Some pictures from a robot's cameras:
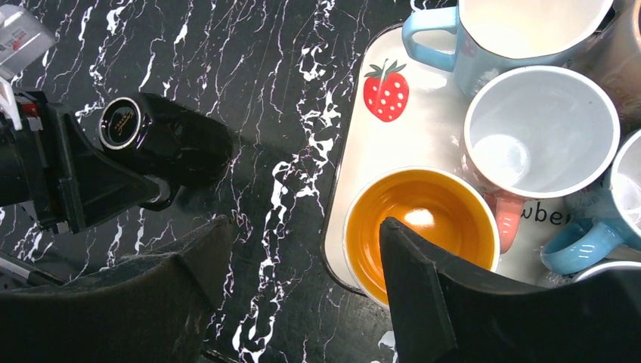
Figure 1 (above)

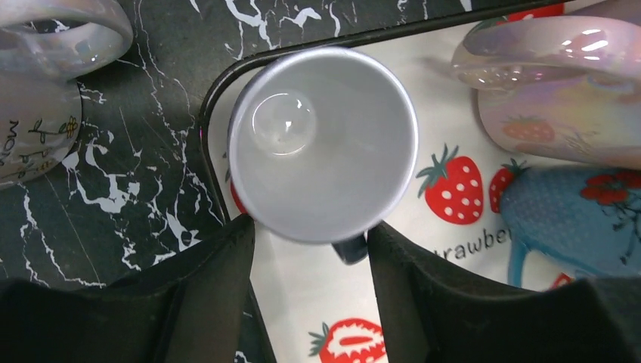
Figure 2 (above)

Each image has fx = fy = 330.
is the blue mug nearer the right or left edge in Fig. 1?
right
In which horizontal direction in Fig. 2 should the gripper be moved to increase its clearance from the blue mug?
left
